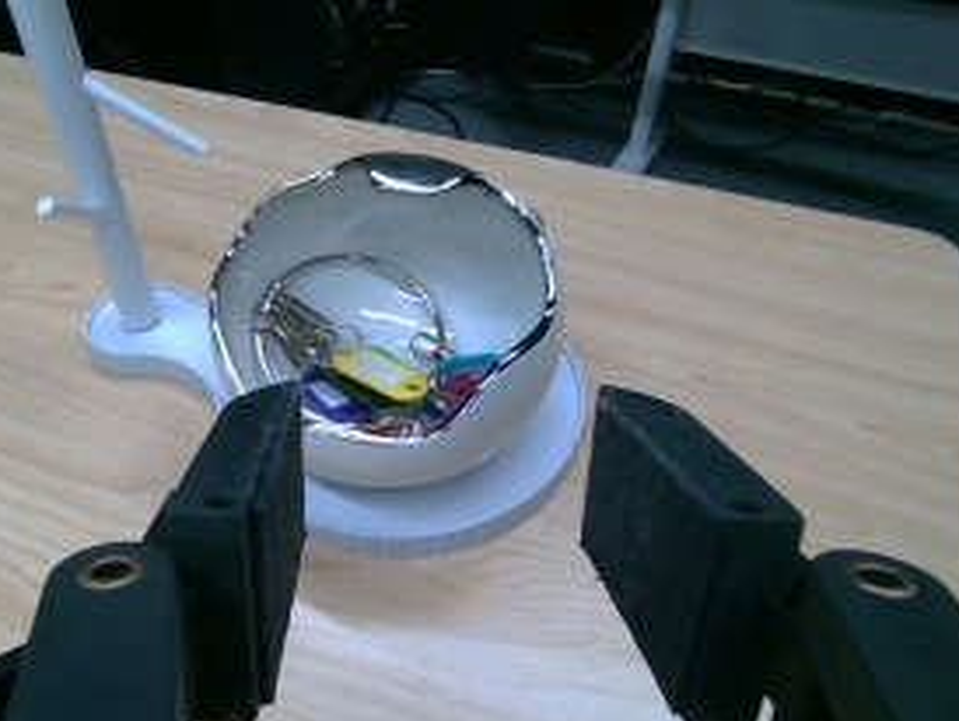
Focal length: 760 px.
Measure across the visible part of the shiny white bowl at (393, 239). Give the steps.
Actual size ≈ 12.8 cm
Opposite edges: (211, 320), (561, 320)
Apparent size = 561 − 211 = 350 px
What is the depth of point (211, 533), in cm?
7.6
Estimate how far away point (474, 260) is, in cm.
33.2
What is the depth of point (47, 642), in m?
0.062
